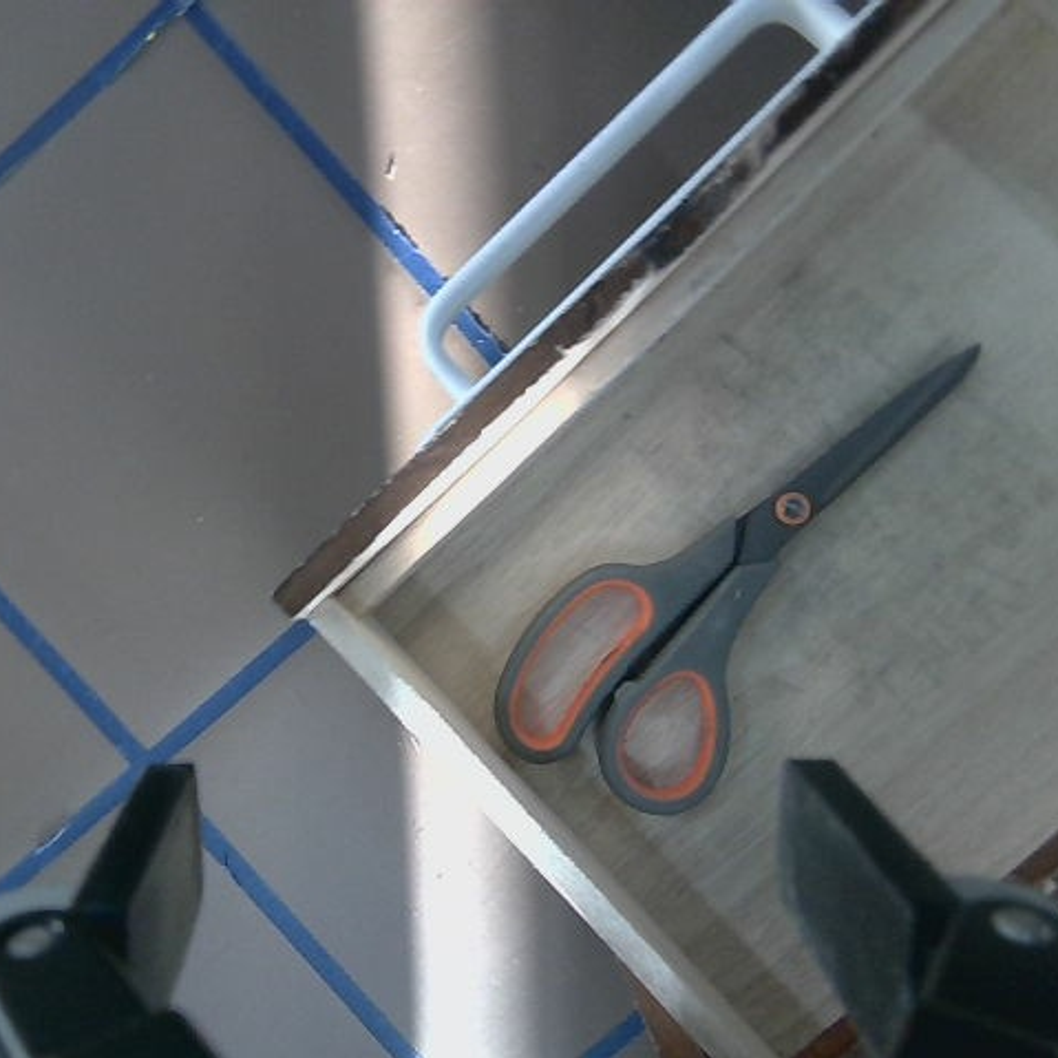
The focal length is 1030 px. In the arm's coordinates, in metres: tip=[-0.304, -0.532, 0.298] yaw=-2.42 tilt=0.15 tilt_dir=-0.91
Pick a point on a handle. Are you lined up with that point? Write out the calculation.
Handle: at (522, 230)
Spot straight below the gripper: (459, 619)
Error right in the image: about 0.018 m
Error up in the image: about 0.116 m
Image right, in the arm's axes = (cos(yaw), sin(yaw)) = (cos(-2.42), sin(-2.42)) = (-0.751, -0.661)
Image up, in the arm's axes = (-sin(yaw), cos(yaw)) = (0.661, -0.751)
Move = error right * image right + error up * image up = 0.018 * (-0.751, -0.661) + 0.116 * (0.661, -0.751) = (0.063, -0.099) m
Goal = tip + move = (-0.304, -0.532) + (0.063, -0.099) = (-0.241, -0.631) m
Distance to move = sqrt(0.063^2 + (-0.099)^2) = 0.117 m
Lined up (within 0.02 m)? 0.117 >= 0.02, so no
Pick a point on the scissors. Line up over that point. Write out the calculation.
Scissors: at (626, 650)
Spot straight below the gripper: (459, 619)
Error right in the image: about 0.051 m
Error up in the image: about -0.009 m
Image right, in the arm's axes = (cos(yaw), sin(yaw)) = (cos(-2.42), sin(-2.42)) = (-0.751, -0.661)
Image up, in the arm's axes = (-sin(yaw), cos(yaw)) = (0.661, -0.751)
Move = error right * image right + error up * image up = 0.051 * (-0.751, -0.661) + (-0.009) * (0.661, -0.751) = (-0.044, -0.027) m
Goal = tip + move = (-0.304, -0.532) + (-0.044, -0.027) = (-0.348, -0.559) m
Distance to move = sqrt((-0.044)^2 + (-0.027)^2) = 0.052 m
Lined up to begin with (within 0.02 m)? 0.052 >= 0.02, so no
